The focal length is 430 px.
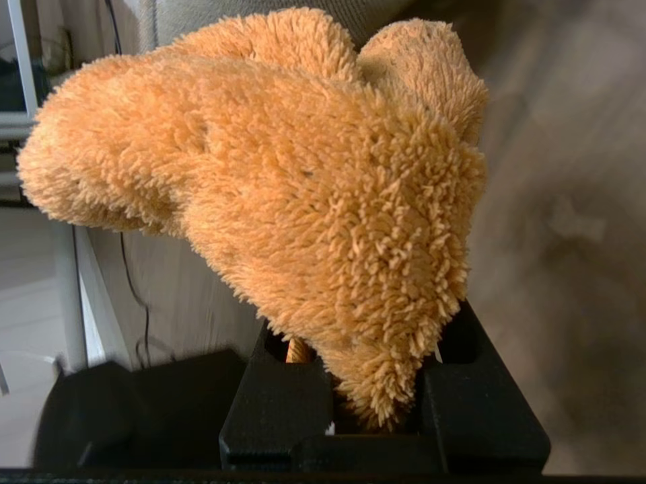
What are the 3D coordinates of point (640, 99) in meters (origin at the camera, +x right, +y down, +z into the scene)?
(0.116, -0.052, 0.158)

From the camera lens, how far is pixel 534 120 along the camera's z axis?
7.49 inches

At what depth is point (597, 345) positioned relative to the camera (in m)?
0.186

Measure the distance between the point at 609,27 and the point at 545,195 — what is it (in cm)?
6.8

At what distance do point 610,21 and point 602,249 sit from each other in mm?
88

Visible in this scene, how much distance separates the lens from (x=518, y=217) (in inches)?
8.08

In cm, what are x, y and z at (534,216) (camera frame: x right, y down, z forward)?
(9.7, -1.2, 19.9)

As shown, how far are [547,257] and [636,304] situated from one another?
0.039 metres

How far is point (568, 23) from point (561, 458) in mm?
197

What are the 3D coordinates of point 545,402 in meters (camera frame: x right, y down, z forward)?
(0.108, 0.078, 0.209)

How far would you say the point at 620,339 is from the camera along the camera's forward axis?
17.7cm

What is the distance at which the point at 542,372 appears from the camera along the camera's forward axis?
8.22 inches

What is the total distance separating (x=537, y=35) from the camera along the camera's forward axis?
18.2cm

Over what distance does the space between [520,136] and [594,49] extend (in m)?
0.043

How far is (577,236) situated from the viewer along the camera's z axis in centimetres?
18.5

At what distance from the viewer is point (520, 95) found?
0.634ft

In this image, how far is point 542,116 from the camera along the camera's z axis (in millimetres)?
188

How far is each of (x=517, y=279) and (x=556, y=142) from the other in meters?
0.067
